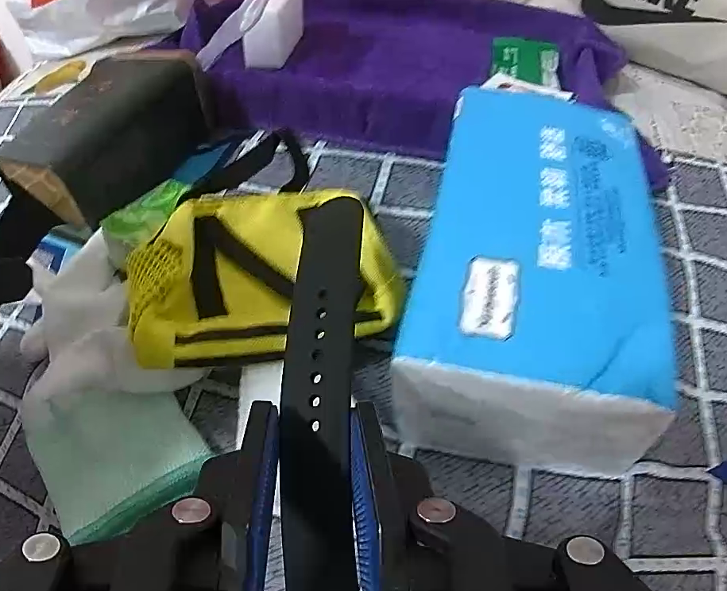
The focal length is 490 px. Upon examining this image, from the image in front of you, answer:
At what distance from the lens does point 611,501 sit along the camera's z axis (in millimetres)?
149

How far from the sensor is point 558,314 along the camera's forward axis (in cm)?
13.4

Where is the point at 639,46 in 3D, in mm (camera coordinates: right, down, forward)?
(248, -214, 339)

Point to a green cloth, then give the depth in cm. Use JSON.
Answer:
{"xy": [113, 459], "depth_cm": 15.6}

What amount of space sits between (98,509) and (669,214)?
30.6 centimetres

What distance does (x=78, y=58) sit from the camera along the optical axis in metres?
0.442

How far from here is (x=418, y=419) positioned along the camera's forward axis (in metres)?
0.157

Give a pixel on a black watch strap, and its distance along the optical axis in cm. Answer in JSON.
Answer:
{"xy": [321, 324], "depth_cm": 13.2}

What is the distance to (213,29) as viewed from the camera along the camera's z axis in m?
0.378

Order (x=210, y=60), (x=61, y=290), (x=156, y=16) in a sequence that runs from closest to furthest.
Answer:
(x=61, y=290), (x=210, y=60), (x=156, y=16)

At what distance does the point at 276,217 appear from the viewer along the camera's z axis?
0.202 meters

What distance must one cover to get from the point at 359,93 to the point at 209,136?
0.107 metres

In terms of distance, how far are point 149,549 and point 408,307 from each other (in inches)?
3.96

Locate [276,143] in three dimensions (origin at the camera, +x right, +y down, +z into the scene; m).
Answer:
(-0.037, -0.066, 0.202)

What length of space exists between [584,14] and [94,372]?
1.437ft

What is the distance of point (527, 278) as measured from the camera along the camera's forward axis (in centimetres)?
14.2

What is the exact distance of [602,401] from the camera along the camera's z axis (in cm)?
12.3

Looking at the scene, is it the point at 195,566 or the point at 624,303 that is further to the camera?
the point at 624,303

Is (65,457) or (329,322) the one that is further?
(65,457)

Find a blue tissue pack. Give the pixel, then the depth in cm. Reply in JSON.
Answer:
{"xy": [542, 268], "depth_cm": 14.4}
